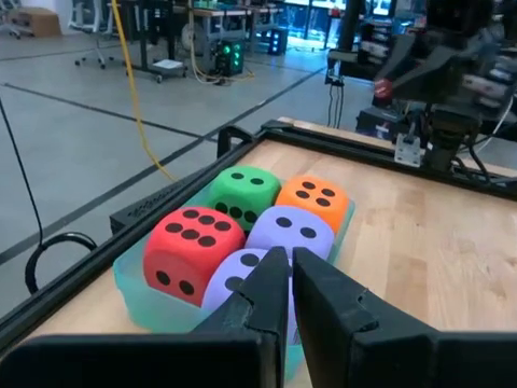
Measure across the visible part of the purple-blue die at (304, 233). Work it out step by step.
Actual size ≈ 8.0 cm
Opposite edges: (255, 223), (333, 240)
Apparent size = √((333 - 255)² + (240 - 223)²) = 80 px
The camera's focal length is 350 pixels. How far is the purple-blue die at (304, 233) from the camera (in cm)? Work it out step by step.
Distance = focal length · actual size / apparent size = 350 · 8.0 / 80 = 35.0 cm
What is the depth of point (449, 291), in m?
0.418
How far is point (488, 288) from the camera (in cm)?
42.9
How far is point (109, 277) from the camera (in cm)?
38.2
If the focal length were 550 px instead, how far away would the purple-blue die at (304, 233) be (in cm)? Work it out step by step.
Distance = focal length · actual size / apparent size = 550 · 8.0 / 80 = 55.0 cm
